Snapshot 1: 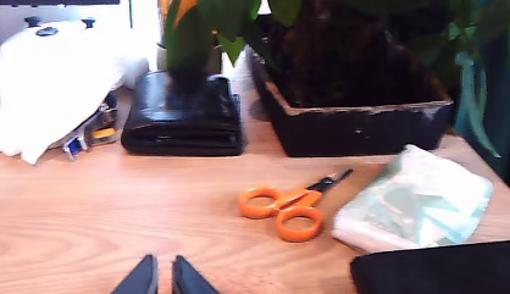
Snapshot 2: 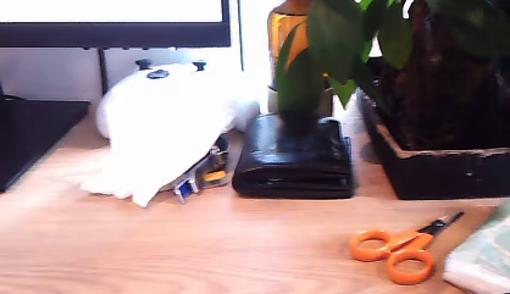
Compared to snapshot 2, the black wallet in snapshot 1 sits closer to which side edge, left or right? left
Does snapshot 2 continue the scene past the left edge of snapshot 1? yes
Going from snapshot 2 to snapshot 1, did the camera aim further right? yes
